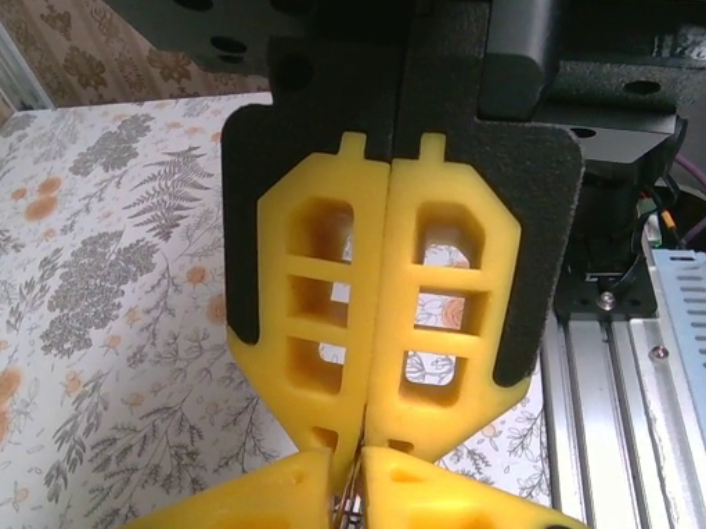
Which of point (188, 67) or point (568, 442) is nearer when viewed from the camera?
point (568, 442)

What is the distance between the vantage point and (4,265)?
554mm

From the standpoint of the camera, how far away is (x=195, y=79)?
2.552 ft

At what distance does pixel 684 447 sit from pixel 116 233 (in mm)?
527

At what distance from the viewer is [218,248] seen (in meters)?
0.520

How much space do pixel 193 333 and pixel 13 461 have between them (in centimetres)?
16.5

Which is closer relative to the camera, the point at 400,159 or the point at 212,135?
the point at 400,159

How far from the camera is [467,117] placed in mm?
75

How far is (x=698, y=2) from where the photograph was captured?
0.087 m

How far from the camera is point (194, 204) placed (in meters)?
0.571

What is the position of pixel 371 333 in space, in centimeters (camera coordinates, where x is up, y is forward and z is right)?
(-1.1, 8.7, 0.3)

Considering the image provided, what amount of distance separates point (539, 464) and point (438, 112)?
32.3 centimetres

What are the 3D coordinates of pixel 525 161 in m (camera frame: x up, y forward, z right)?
(0.014, 0.075, 0.024)

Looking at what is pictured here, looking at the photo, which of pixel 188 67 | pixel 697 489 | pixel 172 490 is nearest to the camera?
pixel 697 489

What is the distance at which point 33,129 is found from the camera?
0.737 m

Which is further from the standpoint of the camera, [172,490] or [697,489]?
[172,490]

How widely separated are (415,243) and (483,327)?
1.7 centimetres

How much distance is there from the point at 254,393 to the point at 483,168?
1.187 ft

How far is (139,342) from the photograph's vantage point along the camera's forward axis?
1.502 feet

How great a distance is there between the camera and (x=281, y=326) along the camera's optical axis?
89mm

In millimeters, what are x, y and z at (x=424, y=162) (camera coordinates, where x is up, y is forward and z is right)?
(15, 78, 10)

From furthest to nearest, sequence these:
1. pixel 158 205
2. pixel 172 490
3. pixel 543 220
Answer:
pixel 158 205 → pixel 172 490 → pixel 543 220

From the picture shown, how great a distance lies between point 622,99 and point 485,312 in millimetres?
55
